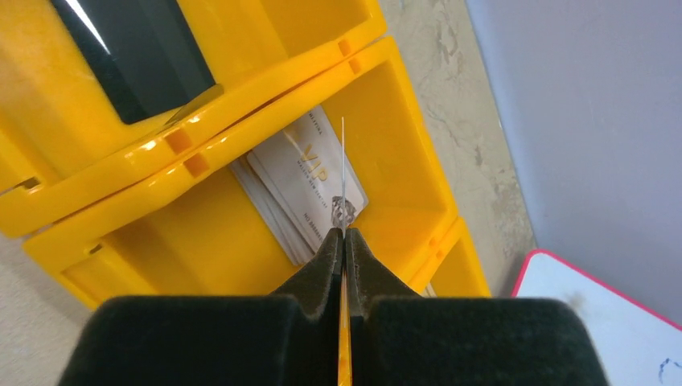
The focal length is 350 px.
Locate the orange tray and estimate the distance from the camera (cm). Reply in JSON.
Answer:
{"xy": [241, 233], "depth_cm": 20.9}

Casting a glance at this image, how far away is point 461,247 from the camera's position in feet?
0.754

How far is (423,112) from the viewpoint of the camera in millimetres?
327

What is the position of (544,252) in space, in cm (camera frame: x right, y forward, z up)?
(25.3, 44.5, -6.9)

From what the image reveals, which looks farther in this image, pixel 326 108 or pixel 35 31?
pixel 326 108

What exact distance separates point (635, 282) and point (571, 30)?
0.362m

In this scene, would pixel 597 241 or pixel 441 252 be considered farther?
pixel 597 241

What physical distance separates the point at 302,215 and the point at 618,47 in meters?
0.361

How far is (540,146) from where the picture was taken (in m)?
0.460

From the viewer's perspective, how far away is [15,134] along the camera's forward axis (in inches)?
4.69

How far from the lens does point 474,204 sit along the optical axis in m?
0.390

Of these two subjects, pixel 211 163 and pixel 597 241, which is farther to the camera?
pixel 597 241

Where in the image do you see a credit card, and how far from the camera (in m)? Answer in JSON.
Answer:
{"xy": [337, 158], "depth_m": 0.243}

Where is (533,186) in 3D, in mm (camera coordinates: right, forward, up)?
(265, 494, 18)

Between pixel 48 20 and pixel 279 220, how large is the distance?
14.3 centimetres

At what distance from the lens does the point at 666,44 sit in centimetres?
32.2

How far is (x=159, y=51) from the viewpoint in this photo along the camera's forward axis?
0.580 ft

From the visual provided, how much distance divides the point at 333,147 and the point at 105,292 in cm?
15.3

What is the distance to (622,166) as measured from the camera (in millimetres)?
408
